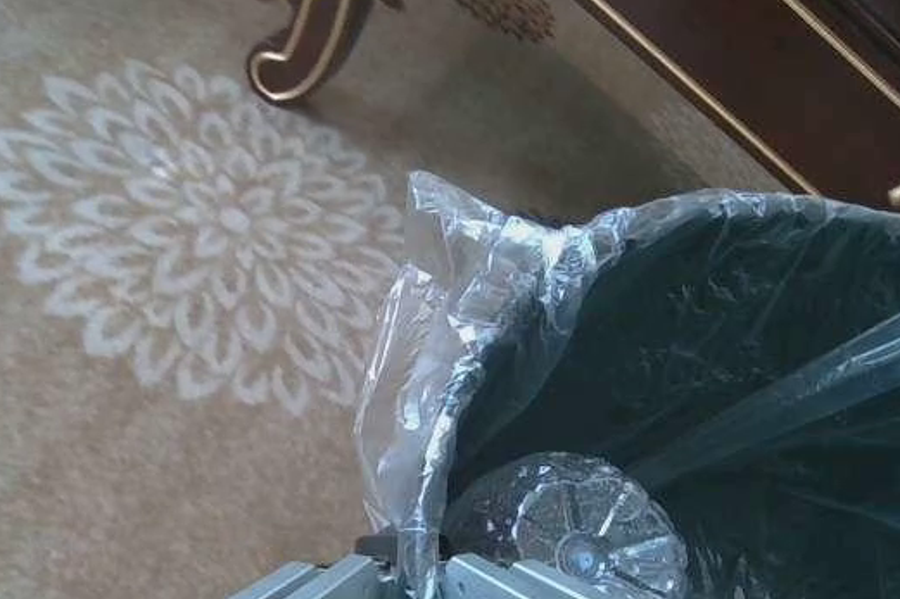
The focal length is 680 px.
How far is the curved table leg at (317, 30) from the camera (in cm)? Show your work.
True size ≈ 6.9 cm
Opposite edges: (293, 14), (348, 50)
Size in pixels = sqrt((348 - 293)^2 + (50 - 14)^2) = 66 px
Depth = focal length * true size / size in pixels = 680 * 6.9 / 66 = 71.1 cm
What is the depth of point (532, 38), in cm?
122.2
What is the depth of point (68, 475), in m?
0.522
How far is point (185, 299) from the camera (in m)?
0.641
